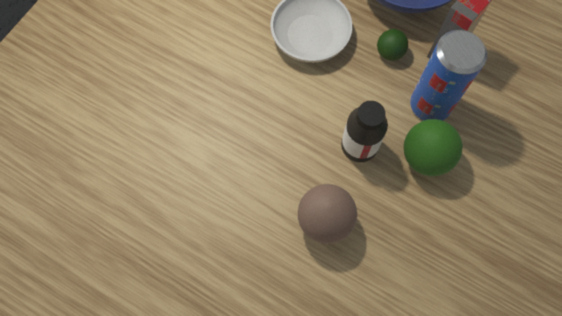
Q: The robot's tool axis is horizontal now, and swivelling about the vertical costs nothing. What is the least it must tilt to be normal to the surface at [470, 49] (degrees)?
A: 90
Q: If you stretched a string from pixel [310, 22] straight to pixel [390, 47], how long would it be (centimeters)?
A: 11.7
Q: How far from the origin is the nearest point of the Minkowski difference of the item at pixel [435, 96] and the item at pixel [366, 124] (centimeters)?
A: 5.8
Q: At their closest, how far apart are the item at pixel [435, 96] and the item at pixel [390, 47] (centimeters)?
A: 4.2
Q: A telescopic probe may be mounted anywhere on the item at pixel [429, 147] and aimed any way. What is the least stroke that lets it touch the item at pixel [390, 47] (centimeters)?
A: 9.7
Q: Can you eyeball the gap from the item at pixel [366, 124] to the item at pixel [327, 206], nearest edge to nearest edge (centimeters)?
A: 5.0
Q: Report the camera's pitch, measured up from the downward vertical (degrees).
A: 20
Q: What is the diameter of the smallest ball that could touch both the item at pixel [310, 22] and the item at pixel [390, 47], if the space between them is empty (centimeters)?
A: 3.5
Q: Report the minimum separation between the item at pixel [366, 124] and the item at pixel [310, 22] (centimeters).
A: 9.1
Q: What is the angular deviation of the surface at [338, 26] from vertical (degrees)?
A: 55
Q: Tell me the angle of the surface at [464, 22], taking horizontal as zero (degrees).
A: 89
